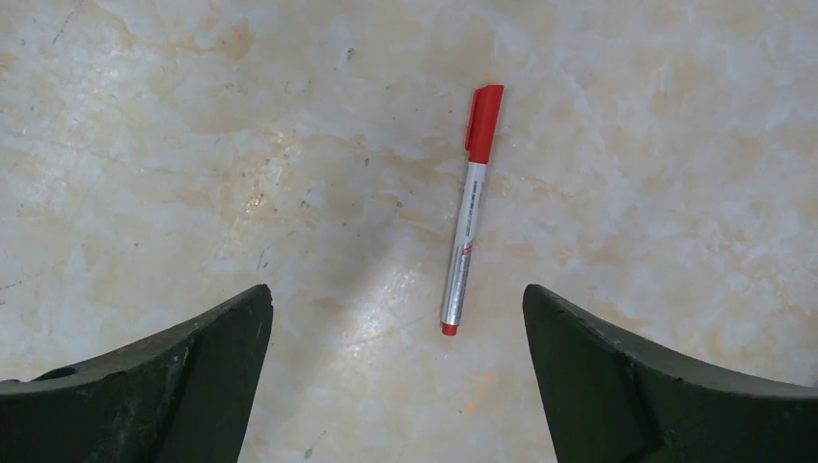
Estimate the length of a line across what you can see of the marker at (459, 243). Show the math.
Physical span ~ 14.1 cm
Endpoints: (443, 333), (489, 85)
Apparent span = sqrt((489 - 443)**2 + (333 - 85)**2) = 252 px
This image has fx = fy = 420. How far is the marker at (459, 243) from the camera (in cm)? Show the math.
Distance from the camera = focal length * physical span / apparent span = 420 * 14.1 / 252 = 23.5 cm
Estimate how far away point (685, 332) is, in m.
0.271
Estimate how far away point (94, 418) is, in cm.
6.1
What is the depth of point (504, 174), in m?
0.238
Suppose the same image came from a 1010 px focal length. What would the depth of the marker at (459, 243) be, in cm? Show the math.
Distance from the camera = focal length * physical span / apparent span = 1010 * 14.1 / 252 = 56.5 cm
